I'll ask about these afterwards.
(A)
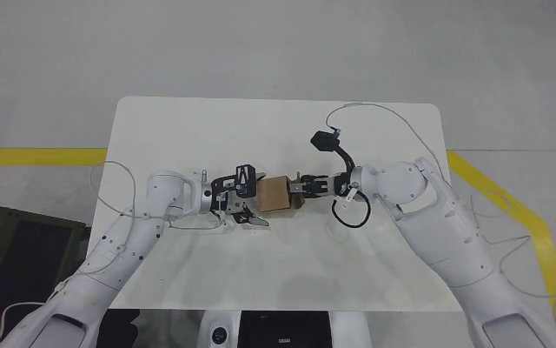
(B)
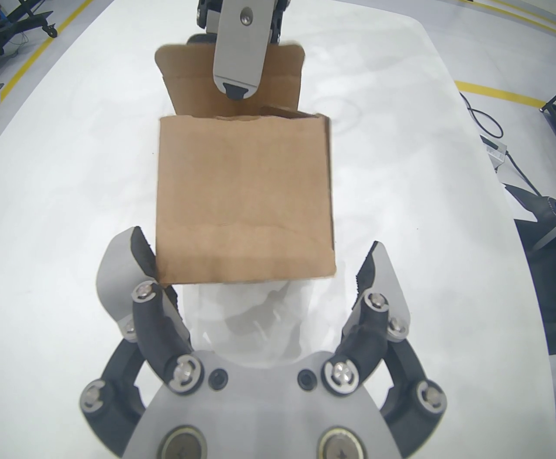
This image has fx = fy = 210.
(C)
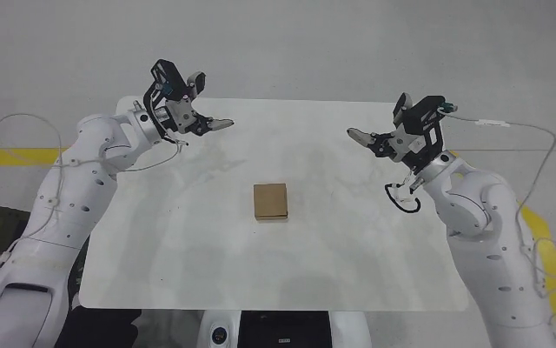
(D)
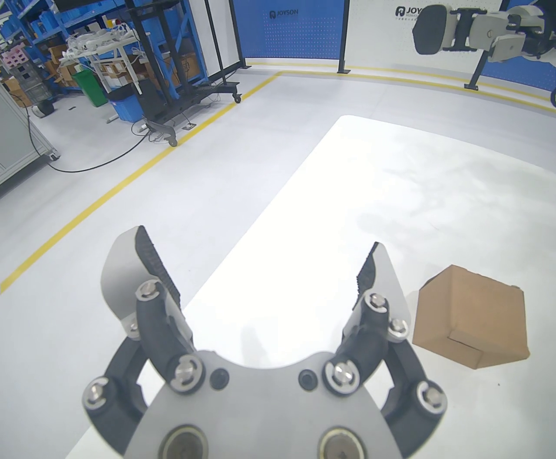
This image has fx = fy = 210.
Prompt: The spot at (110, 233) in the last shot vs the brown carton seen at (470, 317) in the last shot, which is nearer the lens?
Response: brown carton seen at (470, 317) in the last shot

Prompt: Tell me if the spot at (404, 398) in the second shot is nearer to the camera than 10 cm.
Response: yep

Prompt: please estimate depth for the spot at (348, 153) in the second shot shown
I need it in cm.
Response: 22.3

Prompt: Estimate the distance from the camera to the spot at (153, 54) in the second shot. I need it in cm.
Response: 27.3

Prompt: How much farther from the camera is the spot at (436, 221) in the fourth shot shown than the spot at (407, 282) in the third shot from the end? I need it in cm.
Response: 19.7

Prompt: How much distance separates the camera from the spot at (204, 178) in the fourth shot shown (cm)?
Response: 153.9

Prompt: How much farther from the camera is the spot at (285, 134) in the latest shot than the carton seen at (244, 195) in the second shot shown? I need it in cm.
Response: 167.9

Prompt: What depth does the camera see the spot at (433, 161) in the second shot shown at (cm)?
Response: 22.6

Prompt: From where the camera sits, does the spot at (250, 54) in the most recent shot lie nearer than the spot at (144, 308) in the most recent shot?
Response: nope

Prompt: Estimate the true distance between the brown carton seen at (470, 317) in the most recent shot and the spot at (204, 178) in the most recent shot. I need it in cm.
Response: 157.5

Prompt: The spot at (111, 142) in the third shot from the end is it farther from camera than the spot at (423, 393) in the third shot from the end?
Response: yep

